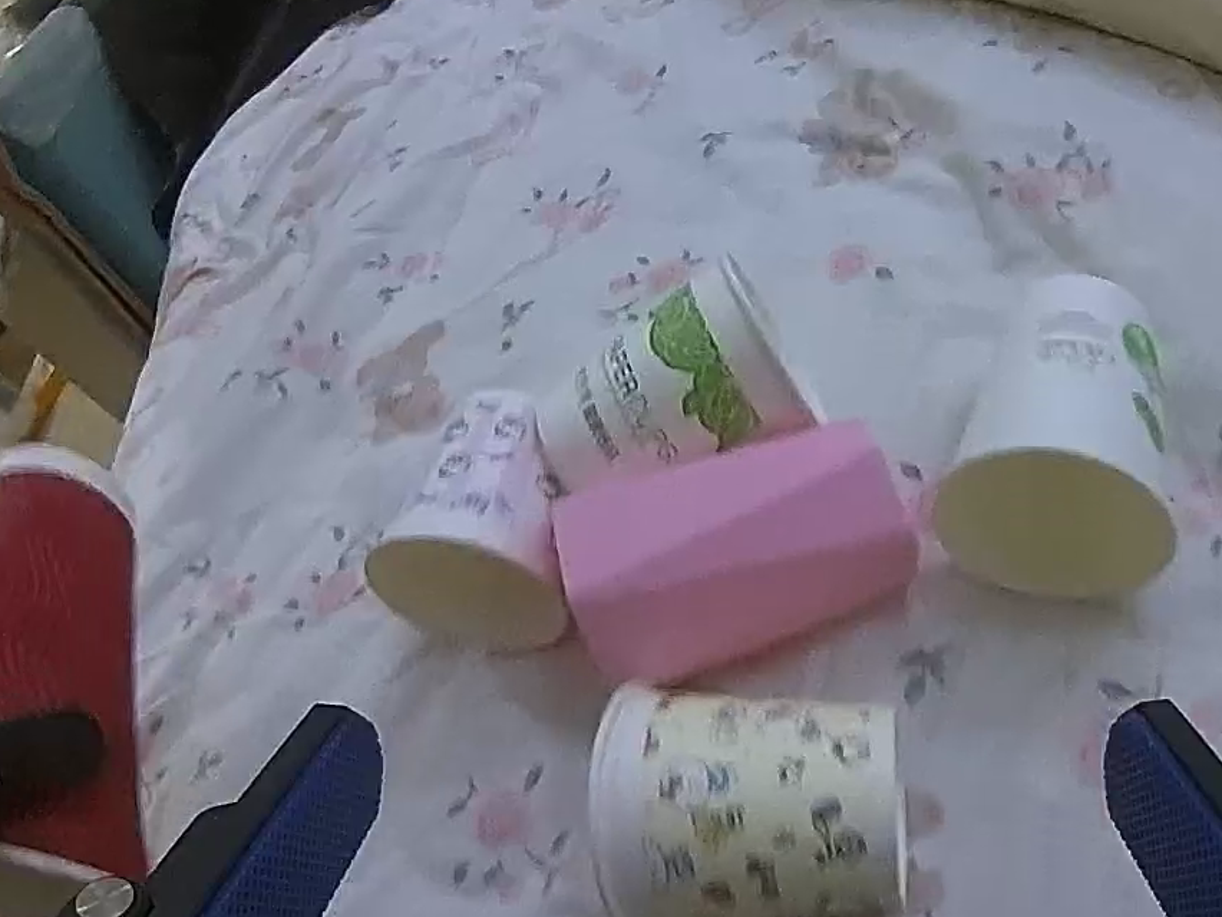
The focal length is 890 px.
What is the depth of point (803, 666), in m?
0.27
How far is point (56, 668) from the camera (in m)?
0.17
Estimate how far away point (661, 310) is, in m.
0.28
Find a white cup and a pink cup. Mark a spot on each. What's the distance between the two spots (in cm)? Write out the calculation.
White cup: pixel (462, 557), depth ~ 26.1 cm
Pink cup: pixel (702, 564), depth ~ 23.8 cm
Difference in the image plane ~ 7.5 cm
Depth difference = 26.1 - 23.8 = 2.3 cm
Straight-line distance = sqrt(difference in the image plane**2 + depth difference**2) = sqrt(7.5**2 + 2.3**2) = 7.8 cm
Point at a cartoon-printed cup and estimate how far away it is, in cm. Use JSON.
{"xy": [725, 810], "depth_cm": 19.2}
